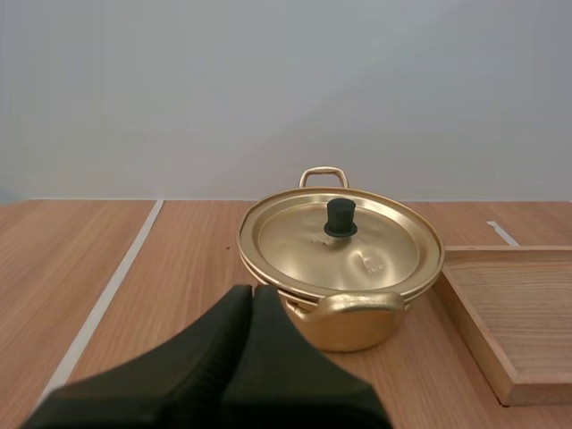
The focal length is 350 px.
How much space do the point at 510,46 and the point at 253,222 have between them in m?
0.37

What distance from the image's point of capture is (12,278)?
0.33m

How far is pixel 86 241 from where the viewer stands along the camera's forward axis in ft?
1.28

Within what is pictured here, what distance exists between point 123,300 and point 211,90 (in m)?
0.25

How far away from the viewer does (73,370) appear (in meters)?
0.25

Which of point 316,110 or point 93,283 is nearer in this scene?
point 93,283

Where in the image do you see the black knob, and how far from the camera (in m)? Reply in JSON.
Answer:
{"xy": [340, 217], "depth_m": 0.276}

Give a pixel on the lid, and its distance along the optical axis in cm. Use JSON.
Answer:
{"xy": [295, 241], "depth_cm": 27.8}

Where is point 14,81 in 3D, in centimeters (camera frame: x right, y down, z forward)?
(-32.2, -15.3, 40.0)

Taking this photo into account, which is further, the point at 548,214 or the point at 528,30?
the point at 548,214

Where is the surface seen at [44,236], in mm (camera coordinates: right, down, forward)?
(-287, 26, 397)

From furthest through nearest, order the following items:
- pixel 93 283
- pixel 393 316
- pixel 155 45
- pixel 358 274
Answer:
pixel 155 45
pixel 93 283
pixel 358 274
pixel 393 316

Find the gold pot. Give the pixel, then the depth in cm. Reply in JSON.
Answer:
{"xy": [357, 326], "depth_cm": 22.4}

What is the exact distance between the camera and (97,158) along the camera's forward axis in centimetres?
45.1

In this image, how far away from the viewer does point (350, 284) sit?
236 mm

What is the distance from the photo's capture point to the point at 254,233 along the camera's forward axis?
11.39 inches

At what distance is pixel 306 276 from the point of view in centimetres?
24.4

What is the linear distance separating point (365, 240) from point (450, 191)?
283 mm

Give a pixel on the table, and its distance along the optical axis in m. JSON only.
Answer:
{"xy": [71, 268], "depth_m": 0.349}

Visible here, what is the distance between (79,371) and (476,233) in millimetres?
436

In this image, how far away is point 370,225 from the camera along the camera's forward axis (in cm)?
30.4
